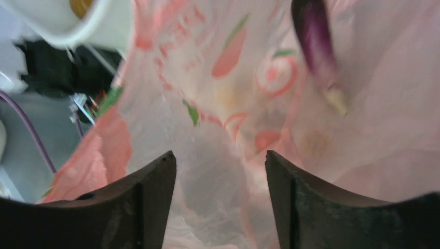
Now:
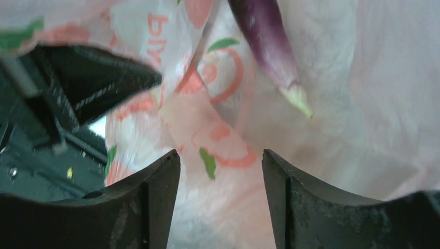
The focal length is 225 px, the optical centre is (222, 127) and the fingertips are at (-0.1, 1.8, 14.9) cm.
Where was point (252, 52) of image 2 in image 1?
[306, 62]
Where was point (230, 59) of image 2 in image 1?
[287, 66]
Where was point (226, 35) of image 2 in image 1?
[287, 47]
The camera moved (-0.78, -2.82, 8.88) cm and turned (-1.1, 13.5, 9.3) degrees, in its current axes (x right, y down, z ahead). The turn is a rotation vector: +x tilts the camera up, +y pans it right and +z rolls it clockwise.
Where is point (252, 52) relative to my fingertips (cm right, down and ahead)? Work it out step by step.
Match in image 1: (306, 62)
Lens distortion: small, but the shift is too small to rely on once the turn is undone
Estimated depth ~ 25.0 cm
Right of the camera = (x - centre x) * depth / focal length = (252 - 222) * 25.0 / 225 = 3.3 cm
Down from the camera = (y - centre y) * depth / focal length = (52 - 127) * 25.0 / 225 = -8.3 cm
Offset = (right, down, depth) - fingertips = (3.3, -8.3, 25.0) - (-0.1, 1.8, 14.9) = (3.4, -10.1, 10.1) cm
Between the fingers? no
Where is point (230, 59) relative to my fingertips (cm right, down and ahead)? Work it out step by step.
Match in image 1: (287, 66)
Lens distortion: small
Corrected for the turn = (287, 66) rotated by (1.1, -13.5, -9.3) degrees = (222, 58)
Shift in x = 222 - 230 = -8 px, too small to triangulate
Estimated depth ~ 25.4 cm
Right of the camera = (x - centre x) * depth / focal length = (230 - 222) * 25.4 / 225 = 0.9 cm
Down from the camera = (y - centre y) * depth / focal length = (59 - 127) * 25.4 / 225 = -7.7 cm
Offset = (right, down, depth) - fingertips = (0.9, -7.7, 25.4) - (-0.1, 1.8, 14.9) = (1.0, -9.5, 10.5) cm
Between the fingers? no
